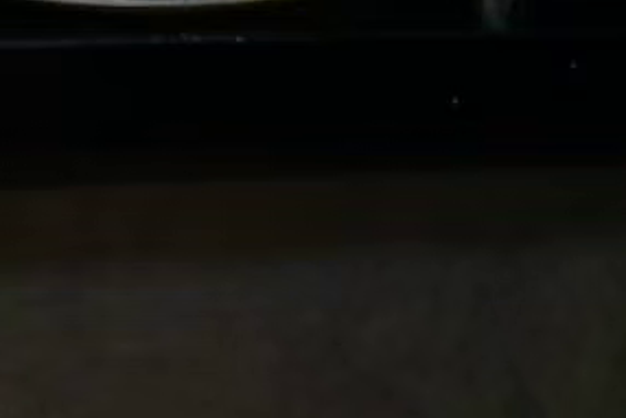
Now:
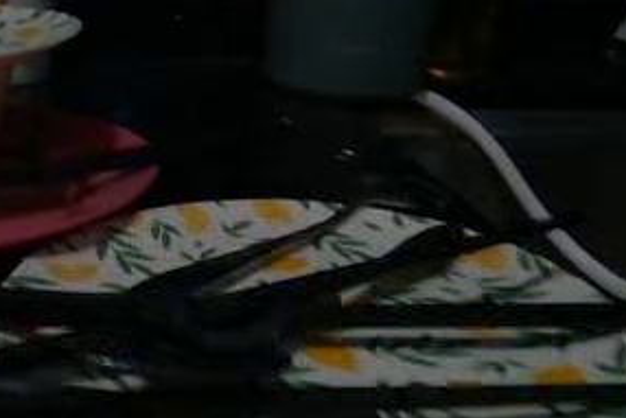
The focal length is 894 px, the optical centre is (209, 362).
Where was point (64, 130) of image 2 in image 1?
out of view
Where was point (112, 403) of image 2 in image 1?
out of view
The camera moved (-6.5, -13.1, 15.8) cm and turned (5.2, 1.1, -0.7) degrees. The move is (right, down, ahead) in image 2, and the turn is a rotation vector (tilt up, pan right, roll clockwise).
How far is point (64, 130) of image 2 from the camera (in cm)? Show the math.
In image 1: out of view, so can't triangulate
Depth ≈ 42.3 cm
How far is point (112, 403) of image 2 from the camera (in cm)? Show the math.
In image 1: out of view, so can't triangulate
Depth ≈ 21.5 cm
